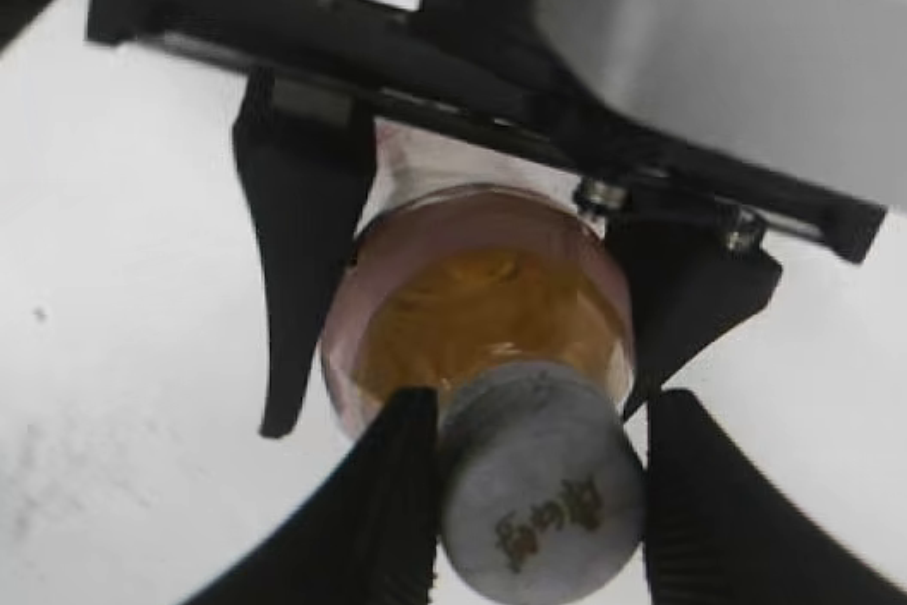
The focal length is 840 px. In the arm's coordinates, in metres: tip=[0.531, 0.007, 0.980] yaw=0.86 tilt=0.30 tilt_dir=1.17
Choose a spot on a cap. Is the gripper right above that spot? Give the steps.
Cap: at (541, 488)
Where the gripper would land: (545, 459)
Gap right in the image: about -0.004 m
Gap up in the image: about 0.003 m
Image right, in the arm's axes = (cos(yaw), sin(yaw)) = (cos(0.86), sin(0.86)) = (0.652, 0.758)
Image up, in the arm's axes = (-sin(yaw), cos(yaw)) = (-0.758, 0.652)
Move = gap right * image right + gap up * image up = -0.004 * (0.652, 0.758) + 0.003 * (-0.758, 0.652) = (-0.005, -0.001) m
New position = tip + move = (0.531, 0.007) + (-0.005, -0.001) = (0.526, 0.006) m
Length of the move = sqrt((-0.005)^2 + (-0.001)^2) = 0.005 m
Lined up (within 0.02 m)? 0.005 < 0.02, so yes
